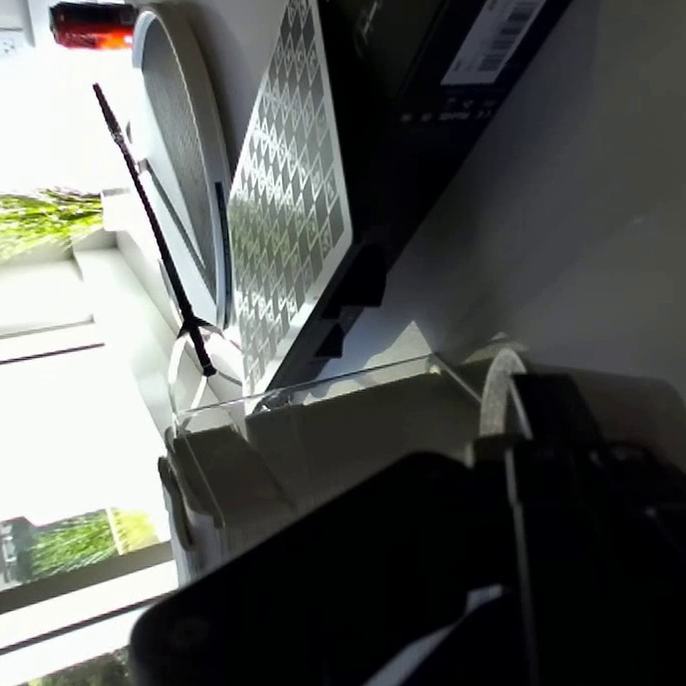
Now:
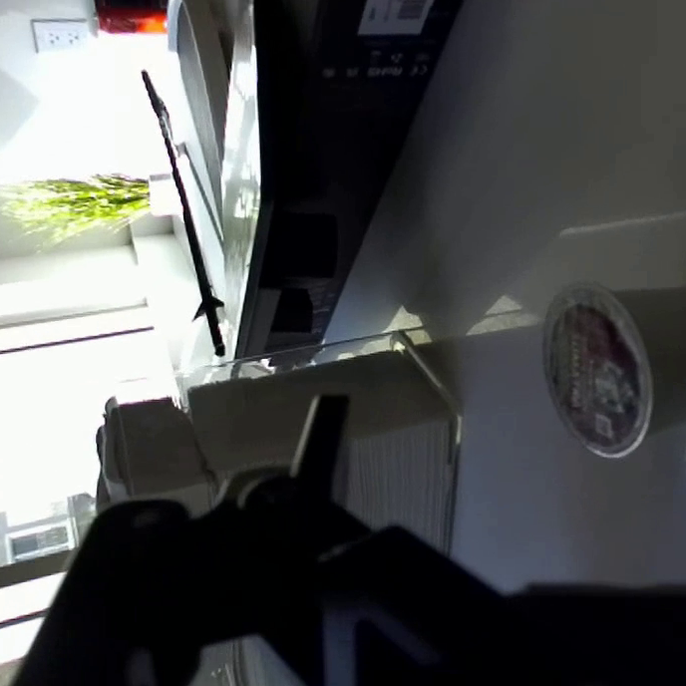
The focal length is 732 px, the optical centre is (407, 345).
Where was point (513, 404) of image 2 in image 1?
hidden
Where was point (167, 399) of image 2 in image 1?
[226, 428]
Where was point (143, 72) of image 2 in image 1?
[94, 85]
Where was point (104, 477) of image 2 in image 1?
[185, 508]
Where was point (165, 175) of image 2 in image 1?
[119, 191]
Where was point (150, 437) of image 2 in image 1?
[225, 467]
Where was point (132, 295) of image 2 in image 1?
[77, 312]
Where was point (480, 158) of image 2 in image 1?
[548, 197]
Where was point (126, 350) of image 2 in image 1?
[78, 368]
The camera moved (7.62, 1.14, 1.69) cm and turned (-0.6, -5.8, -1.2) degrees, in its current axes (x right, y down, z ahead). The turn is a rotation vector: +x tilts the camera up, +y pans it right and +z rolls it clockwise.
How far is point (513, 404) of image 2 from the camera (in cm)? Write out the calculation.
In image 1: hidden, so can't triangulate
Estimated depth ≈ 35.7 cm
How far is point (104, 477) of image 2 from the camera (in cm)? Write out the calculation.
In image 1: (185, 508)
Lens distortion: small
Without the rotation = (185, 508) rotated by (0.6, 5.8, 1.2) degrees = (261, 492)
Disparity in x = 261 - 104 = 157 px
Pixels from centre = 261 - 407 = -146 px
Depth = (focal length × move right - pixels from centre × move ahead) / disparity = (732 × 7.62 - (-146) × 1.69) / 157 = (5577.84 - (-246.74)) / 157 = 5824.58 / 157 = 37.1 cm
